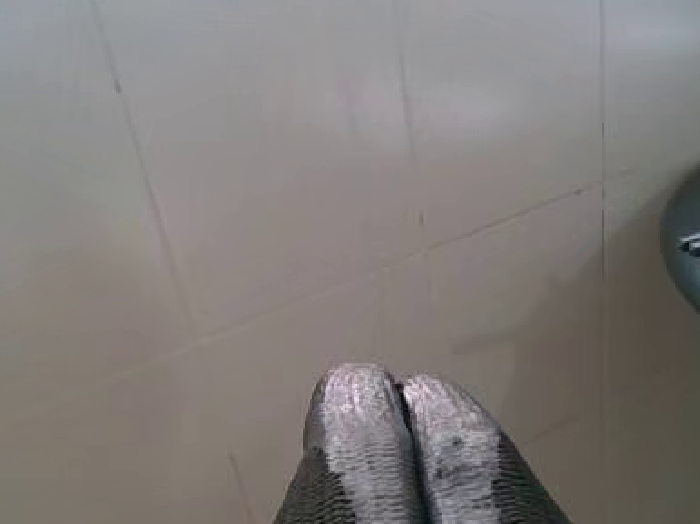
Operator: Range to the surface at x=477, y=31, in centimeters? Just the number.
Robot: 52.4
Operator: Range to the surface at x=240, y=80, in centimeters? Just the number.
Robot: 44.7
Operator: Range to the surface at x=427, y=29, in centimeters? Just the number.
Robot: 50.3
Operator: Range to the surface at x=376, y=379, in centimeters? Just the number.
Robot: 8.4
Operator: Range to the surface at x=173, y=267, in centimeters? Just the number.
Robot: 45.7
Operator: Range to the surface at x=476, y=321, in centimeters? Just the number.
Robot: 60.2
